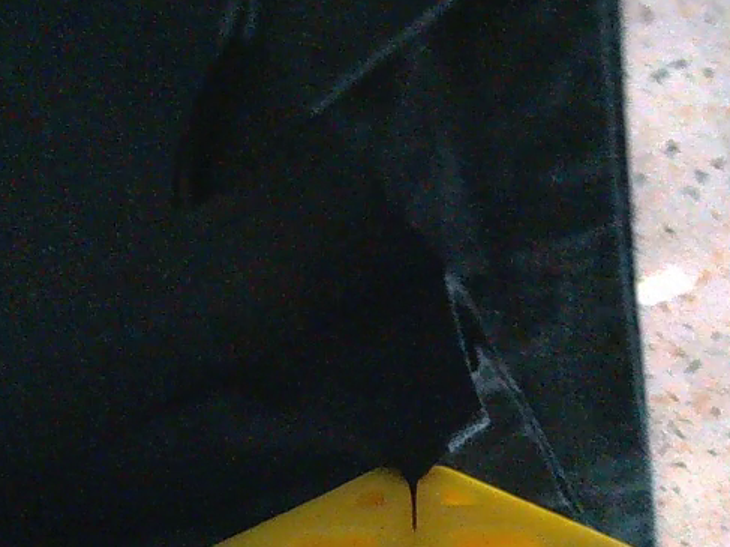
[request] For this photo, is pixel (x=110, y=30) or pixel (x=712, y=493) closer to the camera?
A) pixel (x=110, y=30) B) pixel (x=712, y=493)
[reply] A
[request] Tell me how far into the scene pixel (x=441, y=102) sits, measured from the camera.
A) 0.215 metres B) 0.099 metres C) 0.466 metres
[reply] B
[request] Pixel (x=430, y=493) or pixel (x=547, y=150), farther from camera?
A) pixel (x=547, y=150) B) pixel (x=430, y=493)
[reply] A
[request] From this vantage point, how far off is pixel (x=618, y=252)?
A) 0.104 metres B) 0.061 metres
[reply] A
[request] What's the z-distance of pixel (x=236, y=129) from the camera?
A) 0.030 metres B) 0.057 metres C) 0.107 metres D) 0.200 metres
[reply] C
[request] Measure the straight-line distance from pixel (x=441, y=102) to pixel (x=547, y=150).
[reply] 0.020 metres.
